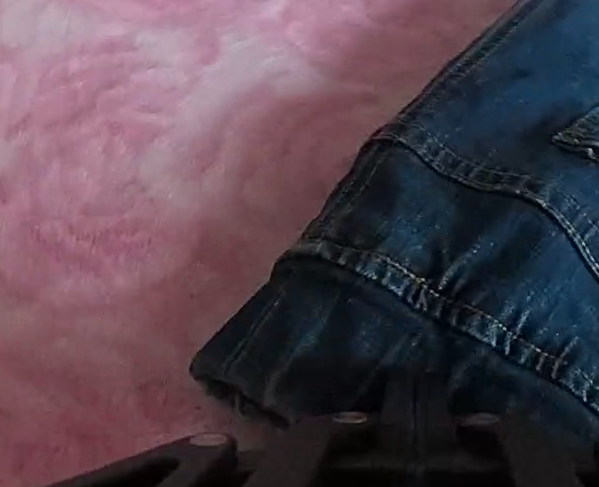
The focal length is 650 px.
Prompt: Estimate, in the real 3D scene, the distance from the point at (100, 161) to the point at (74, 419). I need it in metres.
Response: The distance is about 0.10 m.

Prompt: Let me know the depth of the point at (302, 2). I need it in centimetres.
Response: About 31 cm.

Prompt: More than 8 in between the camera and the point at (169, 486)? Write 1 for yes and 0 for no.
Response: 0

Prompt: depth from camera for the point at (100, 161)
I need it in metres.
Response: 0.23 m or so.

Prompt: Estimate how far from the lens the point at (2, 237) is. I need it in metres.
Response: Looks like 0.20 m.

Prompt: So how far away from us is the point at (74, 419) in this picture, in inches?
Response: Its depth is about 7 in.

